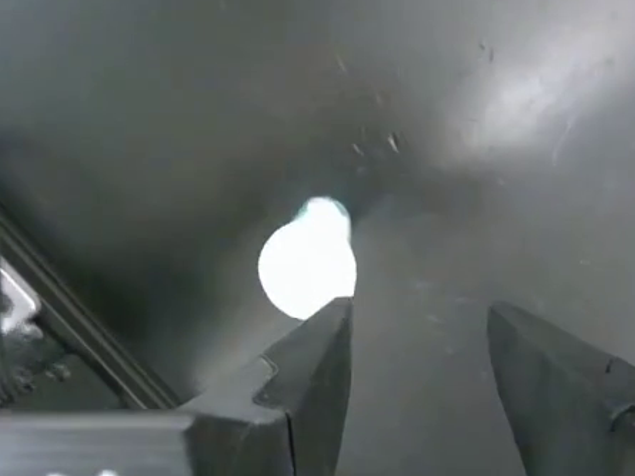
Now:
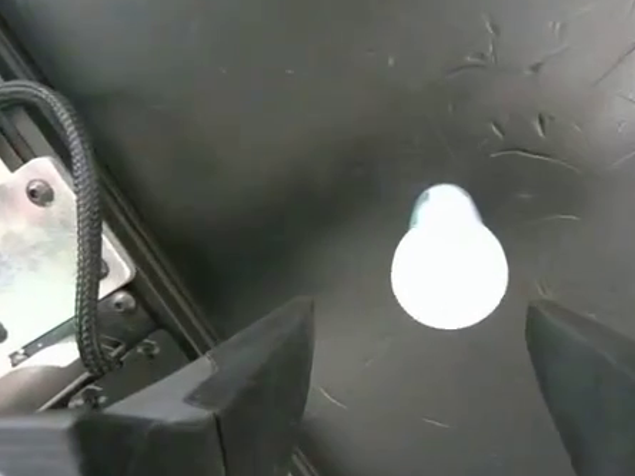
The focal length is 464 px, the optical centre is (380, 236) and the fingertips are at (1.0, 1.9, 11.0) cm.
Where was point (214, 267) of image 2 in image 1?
[121, 293]
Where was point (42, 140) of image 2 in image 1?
out of view
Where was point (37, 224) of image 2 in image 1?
out of view
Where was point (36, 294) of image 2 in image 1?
out of view
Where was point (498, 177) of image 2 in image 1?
[367, 188]
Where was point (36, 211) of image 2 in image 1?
out of view
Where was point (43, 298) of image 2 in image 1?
out of view
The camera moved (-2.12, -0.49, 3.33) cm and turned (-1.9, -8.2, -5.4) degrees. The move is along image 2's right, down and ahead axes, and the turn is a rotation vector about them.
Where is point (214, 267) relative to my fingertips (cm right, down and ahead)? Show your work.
In image 1: (121, 293)
Lens distortion: small, but there's too little parallax to triangulate reliably
Depth: about 22.2 cm
Right of the camera = (x - centre x) * depth / focal length = (214 - 380) * 22.2 / 464 = -7.9 cm
Down from the camera = (y - centre y) * depth / focal length = (267 - 236) * 22.2 / 464 = 1.5 cm
Offset = (right, down, depth) - fingertips = (-7.9, 1.5, 22.2) - (1.0, 1.9, 11.0) = (-8.9, -0.4, 11.2) cm
Between the fingers? no
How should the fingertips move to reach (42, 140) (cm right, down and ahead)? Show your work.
In image 1: out of view, so can't triangulate
Depth: about 18.9 cm
Right of the camera: about -14.0 cm
Down from the camera: about -4.0 cm
Offset = (right, down, depth) - fingertips = (-14.0, -4.0, 18.9) - (1.0, 1.9, 11.0) = (-15.0, -5.9, 7.9) cm
Between the fingers? no
